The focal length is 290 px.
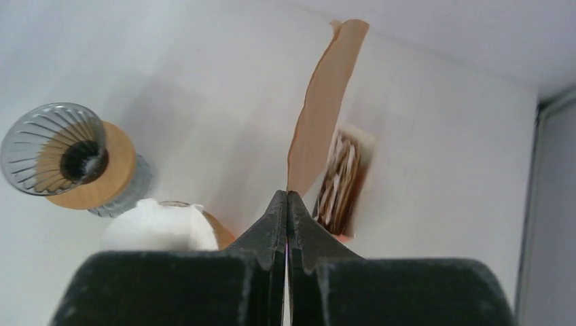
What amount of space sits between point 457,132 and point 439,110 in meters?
0.052

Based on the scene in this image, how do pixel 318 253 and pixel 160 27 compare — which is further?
pixel 160 27

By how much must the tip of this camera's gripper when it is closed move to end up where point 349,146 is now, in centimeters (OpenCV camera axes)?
(7.7, -3.8, 22.7)

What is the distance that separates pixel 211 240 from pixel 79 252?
1.056ft

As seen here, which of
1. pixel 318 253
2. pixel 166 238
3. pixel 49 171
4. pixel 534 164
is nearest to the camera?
pixel 318 253

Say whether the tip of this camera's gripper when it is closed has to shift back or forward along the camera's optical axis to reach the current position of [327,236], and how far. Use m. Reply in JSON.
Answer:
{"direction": "back", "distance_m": 0.060}

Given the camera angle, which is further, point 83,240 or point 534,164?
point 534,164

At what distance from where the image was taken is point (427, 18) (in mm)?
528

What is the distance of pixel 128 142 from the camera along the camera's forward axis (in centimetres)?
38.9

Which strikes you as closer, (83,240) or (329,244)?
(329,244)

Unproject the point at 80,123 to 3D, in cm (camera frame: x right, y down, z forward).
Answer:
(-25.7, -4.8, 35.5)

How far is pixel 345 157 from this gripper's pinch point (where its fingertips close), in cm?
23.5

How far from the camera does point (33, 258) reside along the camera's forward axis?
434mm

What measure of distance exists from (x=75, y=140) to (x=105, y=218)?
0.141m

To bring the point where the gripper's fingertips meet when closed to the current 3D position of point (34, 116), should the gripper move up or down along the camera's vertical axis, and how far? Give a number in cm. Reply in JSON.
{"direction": "up", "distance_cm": 7.0}

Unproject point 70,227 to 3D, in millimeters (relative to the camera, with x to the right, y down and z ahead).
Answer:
(-341, 100, 450)

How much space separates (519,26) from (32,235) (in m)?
0.849

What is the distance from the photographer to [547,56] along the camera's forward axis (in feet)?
1.693

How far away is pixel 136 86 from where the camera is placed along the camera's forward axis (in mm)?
528

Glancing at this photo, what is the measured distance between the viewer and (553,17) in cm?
45.4

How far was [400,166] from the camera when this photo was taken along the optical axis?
20.08 inches

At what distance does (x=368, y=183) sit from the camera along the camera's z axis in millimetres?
496

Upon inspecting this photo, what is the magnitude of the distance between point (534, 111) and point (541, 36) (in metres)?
0.144

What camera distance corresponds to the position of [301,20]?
23.27 inches

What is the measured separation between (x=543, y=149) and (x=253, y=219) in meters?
0.567

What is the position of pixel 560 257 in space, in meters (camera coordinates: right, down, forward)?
(0.433, 0.150, 0.464)

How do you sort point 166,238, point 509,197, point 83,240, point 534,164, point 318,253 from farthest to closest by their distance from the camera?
point 534,164
point 509,197
point 83,240
point 166,238
point 318,253
